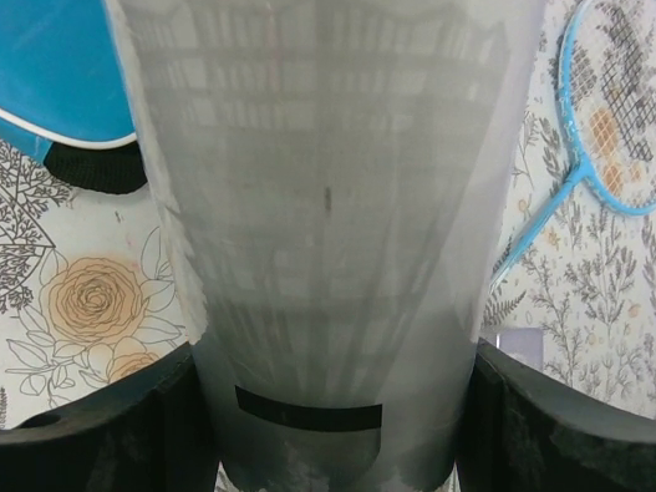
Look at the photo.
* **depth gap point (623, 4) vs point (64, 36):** 239 millimetres.
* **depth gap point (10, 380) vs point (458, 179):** 130 millimetres.
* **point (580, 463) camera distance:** 59 millimetres.
